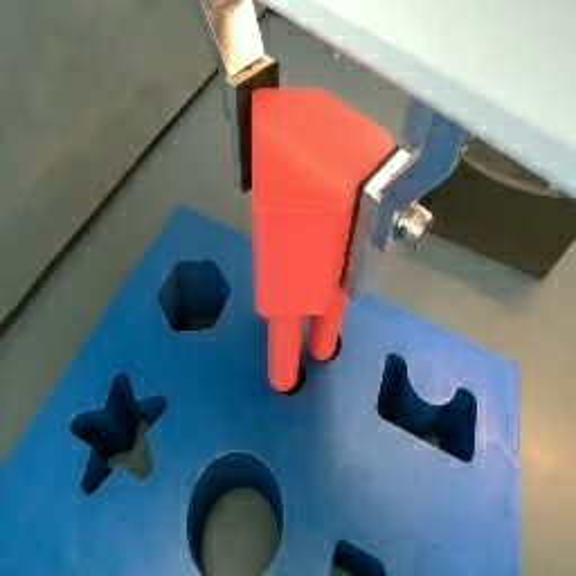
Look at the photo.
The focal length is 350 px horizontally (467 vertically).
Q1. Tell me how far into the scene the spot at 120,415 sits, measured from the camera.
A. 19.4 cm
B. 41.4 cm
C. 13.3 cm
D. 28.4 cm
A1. A

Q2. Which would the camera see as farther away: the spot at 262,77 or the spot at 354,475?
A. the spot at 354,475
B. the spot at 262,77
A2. A

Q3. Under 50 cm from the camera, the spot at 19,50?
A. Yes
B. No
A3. A

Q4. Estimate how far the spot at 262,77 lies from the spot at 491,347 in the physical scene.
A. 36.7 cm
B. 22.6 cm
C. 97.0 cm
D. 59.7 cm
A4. B

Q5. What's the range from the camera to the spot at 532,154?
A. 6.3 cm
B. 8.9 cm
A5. A

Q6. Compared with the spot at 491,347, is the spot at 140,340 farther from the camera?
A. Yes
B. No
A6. B

